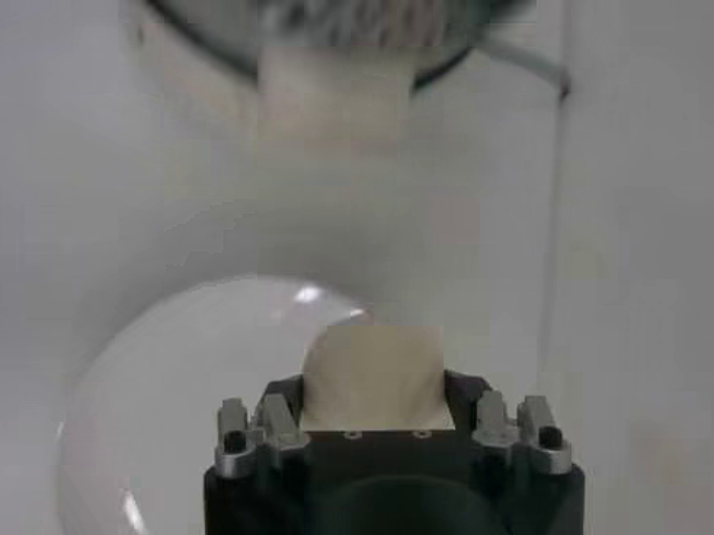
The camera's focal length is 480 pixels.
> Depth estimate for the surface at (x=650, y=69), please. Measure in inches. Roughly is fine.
Approximately 23in.
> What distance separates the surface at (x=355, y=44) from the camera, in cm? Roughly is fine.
I'd estimate 24cm.
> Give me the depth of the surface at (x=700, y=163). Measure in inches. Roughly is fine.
23in or so.
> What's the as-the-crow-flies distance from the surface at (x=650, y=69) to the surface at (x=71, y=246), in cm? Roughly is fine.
My estimate is 65cm.
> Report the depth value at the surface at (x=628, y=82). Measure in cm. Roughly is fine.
Looks like 56cm.
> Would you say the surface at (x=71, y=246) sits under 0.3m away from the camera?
No
